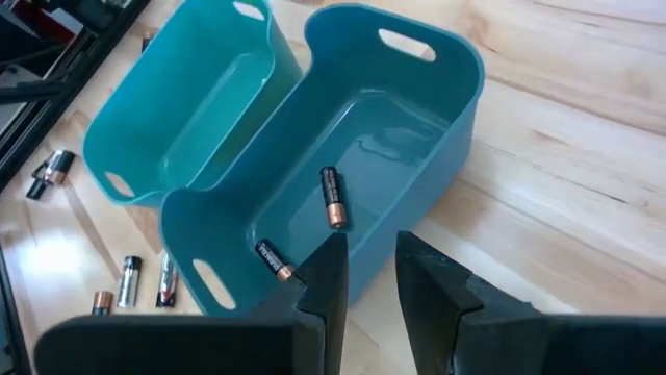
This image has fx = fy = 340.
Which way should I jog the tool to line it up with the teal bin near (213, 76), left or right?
Confirmed: left.
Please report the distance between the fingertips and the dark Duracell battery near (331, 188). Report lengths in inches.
approx 5.9 inches
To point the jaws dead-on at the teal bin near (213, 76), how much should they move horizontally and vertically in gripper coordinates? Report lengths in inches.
It's 5.9 inches left and 1.7 inches up.
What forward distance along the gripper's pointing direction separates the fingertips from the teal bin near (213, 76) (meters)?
About 0.305 meters, forward only.
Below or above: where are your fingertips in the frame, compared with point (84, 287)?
In the frame, the fingertips are above point (84, 287).
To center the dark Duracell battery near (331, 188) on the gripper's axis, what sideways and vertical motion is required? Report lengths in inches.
It's 0.5 inches left and 1.3 inches down.
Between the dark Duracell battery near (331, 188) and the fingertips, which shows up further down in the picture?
In the picture, the fingertips appear further down.
